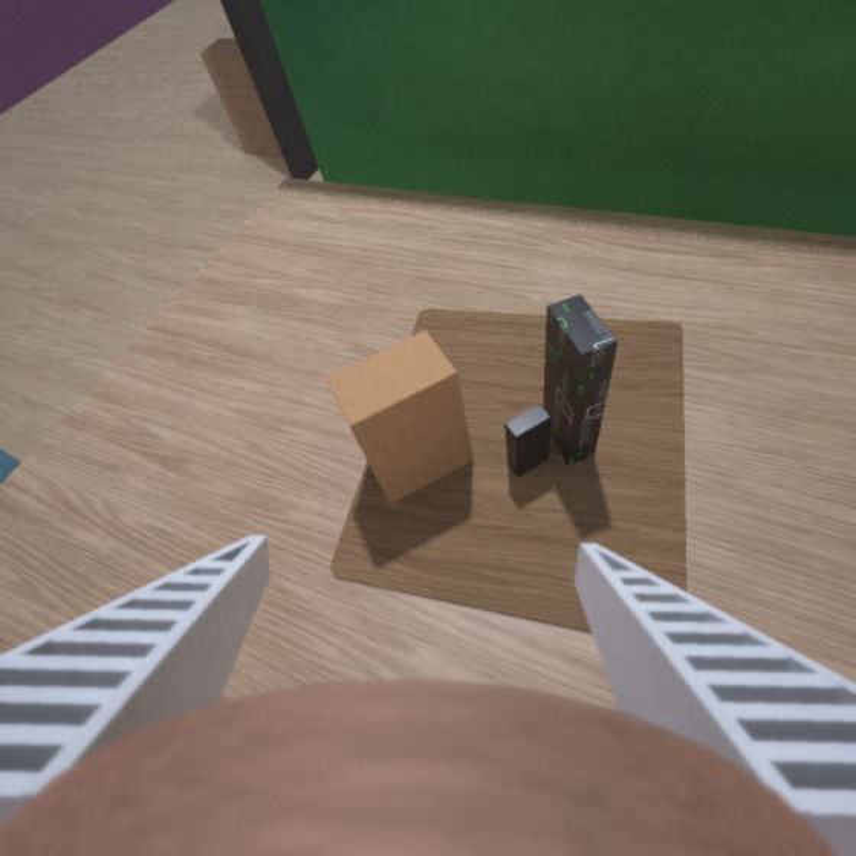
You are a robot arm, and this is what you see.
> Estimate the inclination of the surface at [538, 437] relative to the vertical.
0°
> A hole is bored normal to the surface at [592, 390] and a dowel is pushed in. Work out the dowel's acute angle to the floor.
0°
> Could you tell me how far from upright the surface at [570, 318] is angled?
90°
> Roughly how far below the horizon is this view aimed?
55°
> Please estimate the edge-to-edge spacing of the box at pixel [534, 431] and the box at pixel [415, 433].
0.03 m
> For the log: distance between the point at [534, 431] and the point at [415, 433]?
0.10 m
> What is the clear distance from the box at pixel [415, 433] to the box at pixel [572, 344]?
0.08 m
